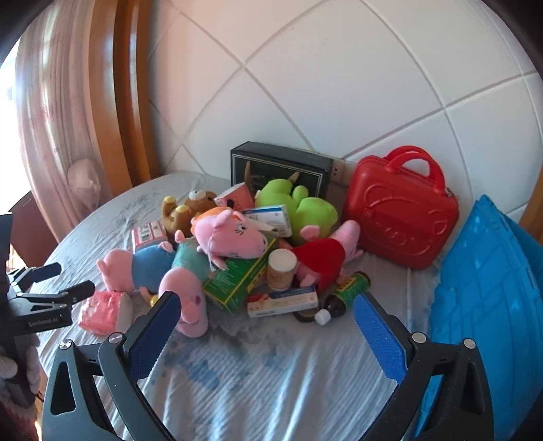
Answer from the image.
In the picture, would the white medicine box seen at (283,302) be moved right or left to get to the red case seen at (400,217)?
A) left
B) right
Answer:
B) right
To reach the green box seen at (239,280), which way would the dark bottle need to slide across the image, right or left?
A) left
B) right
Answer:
A) left
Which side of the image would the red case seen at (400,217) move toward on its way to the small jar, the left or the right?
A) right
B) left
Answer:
B) left
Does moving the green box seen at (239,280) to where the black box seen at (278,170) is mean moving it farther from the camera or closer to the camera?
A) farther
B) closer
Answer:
A) farther
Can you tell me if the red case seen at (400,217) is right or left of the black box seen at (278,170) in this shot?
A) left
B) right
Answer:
B) right
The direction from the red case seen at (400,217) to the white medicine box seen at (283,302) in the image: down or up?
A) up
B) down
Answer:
B) down
